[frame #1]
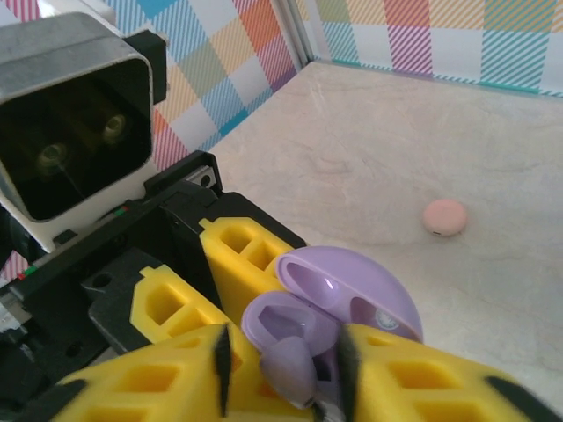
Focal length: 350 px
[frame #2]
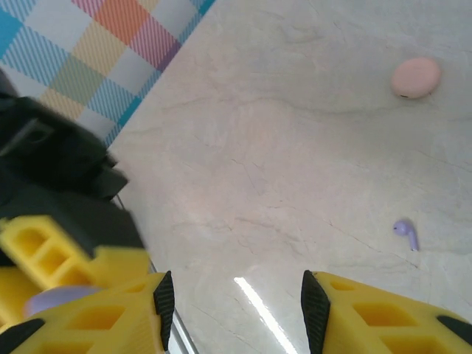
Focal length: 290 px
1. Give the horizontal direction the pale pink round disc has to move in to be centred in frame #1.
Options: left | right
left
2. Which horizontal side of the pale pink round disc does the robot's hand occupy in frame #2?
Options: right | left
left
